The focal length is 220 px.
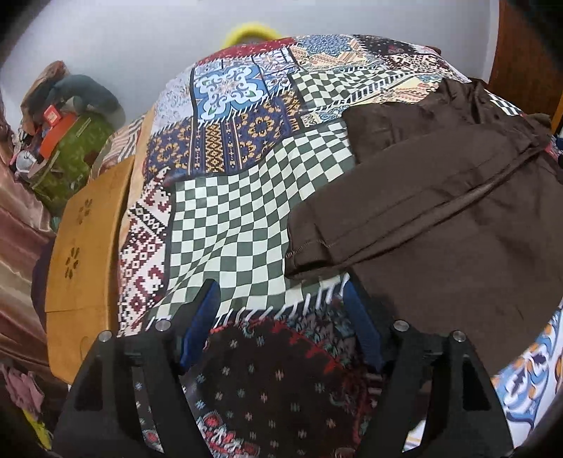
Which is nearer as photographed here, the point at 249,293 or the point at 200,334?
the point at 200,334

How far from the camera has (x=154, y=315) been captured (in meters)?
0.157

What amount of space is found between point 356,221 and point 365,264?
28 millimetres

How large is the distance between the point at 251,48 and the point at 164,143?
0.321 metres

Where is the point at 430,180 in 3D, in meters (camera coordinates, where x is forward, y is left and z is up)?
(0.120, -0.101, 0.032)

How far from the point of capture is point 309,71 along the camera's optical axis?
12.43 inches

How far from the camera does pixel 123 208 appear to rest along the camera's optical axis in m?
0.336

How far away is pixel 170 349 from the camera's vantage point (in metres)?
0.063

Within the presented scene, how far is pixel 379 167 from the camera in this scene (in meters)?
0.141

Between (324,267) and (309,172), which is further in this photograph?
(309,172)

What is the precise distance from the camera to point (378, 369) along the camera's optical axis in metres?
0.059

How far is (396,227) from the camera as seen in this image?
0.117 meters

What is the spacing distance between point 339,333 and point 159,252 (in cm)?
20.9

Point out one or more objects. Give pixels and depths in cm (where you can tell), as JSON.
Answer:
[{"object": "patchwork bedspread", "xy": [229, 211], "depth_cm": 24.9}, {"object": "dark brown garment", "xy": [440, 211], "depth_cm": 10.9}, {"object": "wooden board", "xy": [84, 254]}]

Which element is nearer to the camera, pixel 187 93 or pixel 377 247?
pixel 377 247

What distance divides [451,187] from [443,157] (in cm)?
2.9

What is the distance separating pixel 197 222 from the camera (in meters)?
0.246

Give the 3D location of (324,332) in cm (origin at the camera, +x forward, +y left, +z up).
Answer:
(11.6, -2.5, -6.2)
